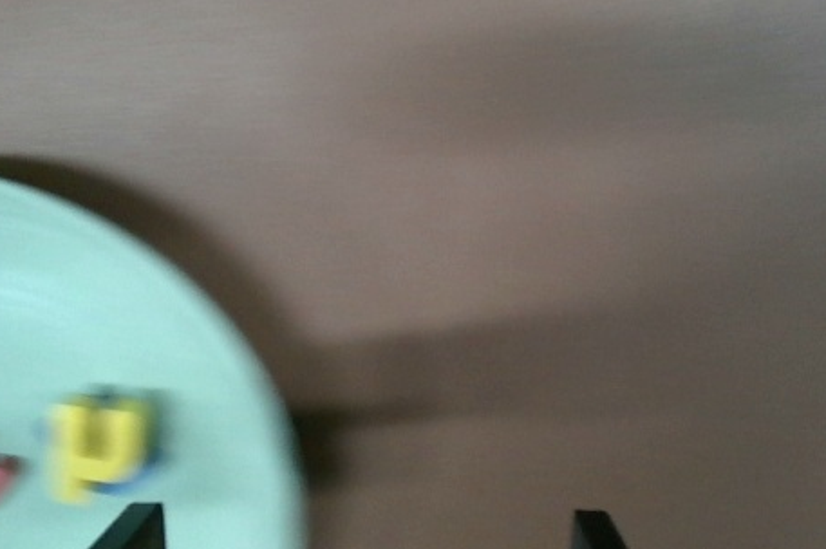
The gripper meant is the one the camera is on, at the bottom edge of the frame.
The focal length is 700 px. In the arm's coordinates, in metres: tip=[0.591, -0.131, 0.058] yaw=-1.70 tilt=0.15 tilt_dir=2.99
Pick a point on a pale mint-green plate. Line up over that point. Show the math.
Pale mint-green plate: at (219, 383)
Spot straight below the gripper: (382, 426)
Error right in the image ≈ -0.047 m
Error up in the image ≈ 0.021 m
Image right, in the arm's axes = (cos(yaw), sin(yaw)) = (cos(-1.70), sin(-1.70)) = (-0.129, -0.992)
Image up, in the arm's axes = (-sin(yaw), cos(yaw)) = (0.992, -0.129)
Move = error right × image right + error up × image up = -0.047 × (-0.129, -0.992) + 0.021 × (0.992, -0.129) = (0.027, 0.044) m
Goal = tip + move = (0.591, -0.131) + (0.027, 0.044) = (0.618, -0.087) m
Distance to move = √(0.027² + 0.044²) = 0.052 m
Lined up to begin with (within 0.02 m)? 0.052 ≥ 0.02, so no
